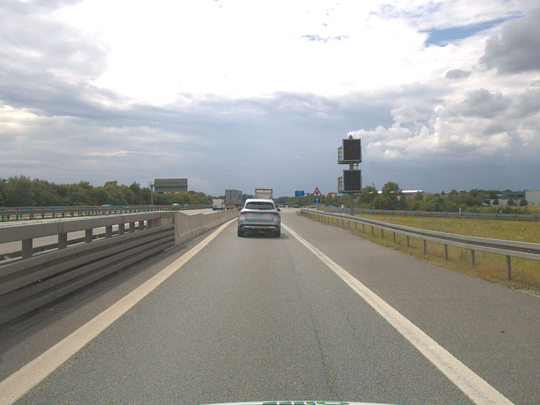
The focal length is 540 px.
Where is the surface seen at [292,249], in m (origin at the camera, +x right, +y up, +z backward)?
(0.71, -1.44, -17.29)

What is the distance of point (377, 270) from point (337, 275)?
1.53 metres

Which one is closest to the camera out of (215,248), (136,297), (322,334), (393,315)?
(322,334)

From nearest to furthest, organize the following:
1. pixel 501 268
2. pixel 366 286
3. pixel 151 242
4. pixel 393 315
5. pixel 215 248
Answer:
pixel 393 315 < pixel 366 286 < pixel 501 268 < pixel 151 242 < pixel 215 248

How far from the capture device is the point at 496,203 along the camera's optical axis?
7092cm

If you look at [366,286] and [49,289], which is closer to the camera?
[49,289]

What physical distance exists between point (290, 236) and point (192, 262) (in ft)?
35.7

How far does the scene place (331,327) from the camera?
663cm

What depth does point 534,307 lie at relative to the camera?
799 cm

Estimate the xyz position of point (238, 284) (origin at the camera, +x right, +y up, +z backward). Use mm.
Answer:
(-577, -1452, -10098)

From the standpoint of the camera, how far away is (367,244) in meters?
20.3

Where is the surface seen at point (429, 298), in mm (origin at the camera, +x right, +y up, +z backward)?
(2561, -1461, -8708)

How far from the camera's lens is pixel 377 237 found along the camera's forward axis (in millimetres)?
23308

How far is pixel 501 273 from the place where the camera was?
38.0ft

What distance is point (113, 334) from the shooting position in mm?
6290

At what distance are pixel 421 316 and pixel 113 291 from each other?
199 inches

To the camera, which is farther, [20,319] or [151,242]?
[151,242]

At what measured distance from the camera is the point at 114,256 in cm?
1076

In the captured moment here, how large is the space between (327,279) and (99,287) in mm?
4331

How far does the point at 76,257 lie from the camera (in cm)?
888

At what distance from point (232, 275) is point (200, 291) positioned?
5.95ft

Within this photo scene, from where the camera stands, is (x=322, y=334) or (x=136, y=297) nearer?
(x=322, y=334)

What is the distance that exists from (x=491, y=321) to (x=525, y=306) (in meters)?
1.33
